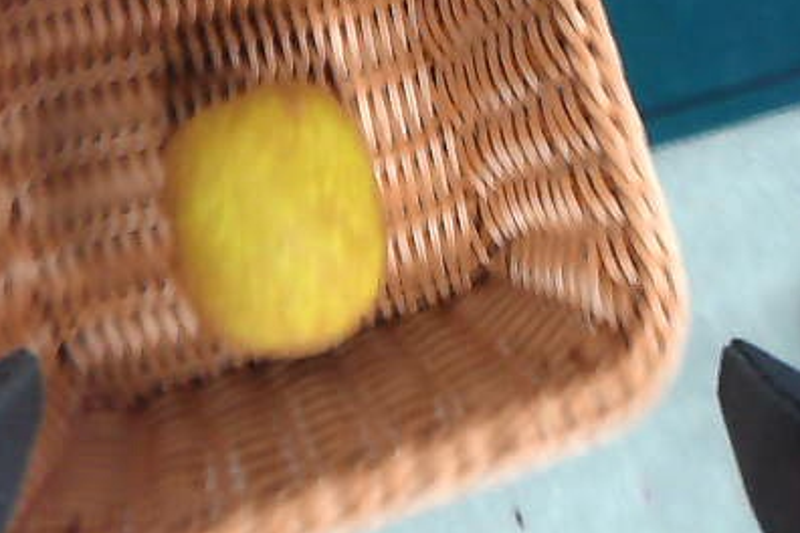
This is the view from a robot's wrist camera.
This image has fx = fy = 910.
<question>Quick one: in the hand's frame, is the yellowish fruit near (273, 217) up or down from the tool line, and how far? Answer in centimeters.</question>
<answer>2.3 centimeters down</answer>
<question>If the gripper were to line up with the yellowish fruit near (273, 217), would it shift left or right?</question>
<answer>left</answer>
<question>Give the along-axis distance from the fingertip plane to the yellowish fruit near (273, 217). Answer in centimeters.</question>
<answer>9.9 centimeters</answer>
